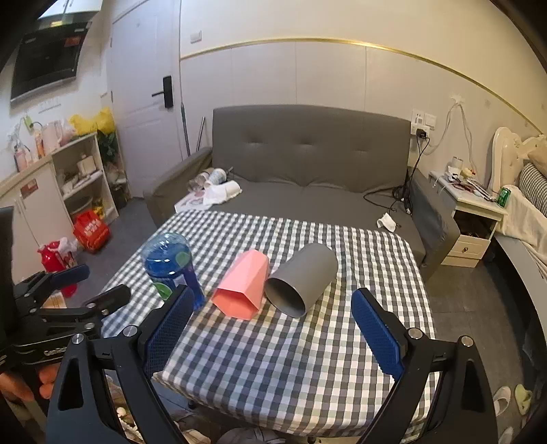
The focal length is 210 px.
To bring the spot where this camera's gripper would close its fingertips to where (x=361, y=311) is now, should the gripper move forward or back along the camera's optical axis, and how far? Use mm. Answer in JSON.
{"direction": "back", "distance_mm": 34}

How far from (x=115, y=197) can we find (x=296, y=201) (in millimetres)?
1738

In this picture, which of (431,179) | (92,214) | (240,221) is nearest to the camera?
(240,221)

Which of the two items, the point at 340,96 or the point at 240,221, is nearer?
the point at 240,221

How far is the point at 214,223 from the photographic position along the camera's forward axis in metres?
0.480

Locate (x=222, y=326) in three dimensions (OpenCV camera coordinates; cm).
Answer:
(-7.1, 13.5, 26.6)

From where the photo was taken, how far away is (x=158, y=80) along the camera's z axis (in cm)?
110.2

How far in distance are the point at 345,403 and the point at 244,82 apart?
1413 millimetres

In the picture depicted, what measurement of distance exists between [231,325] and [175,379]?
0.113 meters

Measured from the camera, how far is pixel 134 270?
348mm

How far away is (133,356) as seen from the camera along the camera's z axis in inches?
2.05

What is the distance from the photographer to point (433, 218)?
0.686 metres

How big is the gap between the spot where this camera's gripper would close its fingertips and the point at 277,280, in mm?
165

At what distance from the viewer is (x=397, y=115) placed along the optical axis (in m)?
0.913

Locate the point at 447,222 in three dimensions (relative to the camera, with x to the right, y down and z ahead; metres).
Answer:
(0.662, -0.028, 0.601)

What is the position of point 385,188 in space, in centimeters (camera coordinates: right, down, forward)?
(61.7, -23.0, 102.7)

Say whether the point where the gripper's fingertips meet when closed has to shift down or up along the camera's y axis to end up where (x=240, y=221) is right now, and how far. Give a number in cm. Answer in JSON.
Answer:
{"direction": "up", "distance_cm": 5.6}

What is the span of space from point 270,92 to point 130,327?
50.75 inches

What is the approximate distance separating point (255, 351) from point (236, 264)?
4.97 inches

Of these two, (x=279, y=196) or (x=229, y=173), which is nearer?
(x=279, y=196)

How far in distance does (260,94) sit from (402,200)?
3.289 feet

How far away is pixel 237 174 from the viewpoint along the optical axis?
1224 mm

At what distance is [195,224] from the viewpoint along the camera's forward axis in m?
0.476

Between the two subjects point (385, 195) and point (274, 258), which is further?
point (385, 195)

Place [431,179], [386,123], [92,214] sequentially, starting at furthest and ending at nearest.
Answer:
[92,214]
[431,179]
[386,123]

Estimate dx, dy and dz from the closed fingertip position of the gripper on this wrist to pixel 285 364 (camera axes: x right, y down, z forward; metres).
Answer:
(0.014, 0.127, 0.089)

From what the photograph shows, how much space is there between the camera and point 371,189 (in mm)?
1053
